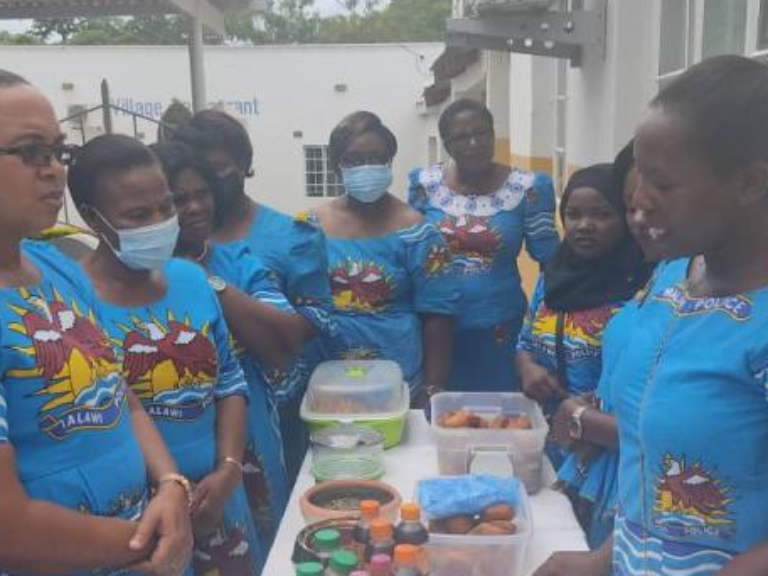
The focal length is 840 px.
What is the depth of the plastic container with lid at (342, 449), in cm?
267.0
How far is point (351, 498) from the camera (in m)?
2.309
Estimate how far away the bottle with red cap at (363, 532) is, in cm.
189.8
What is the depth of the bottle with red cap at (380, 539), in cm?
174.5
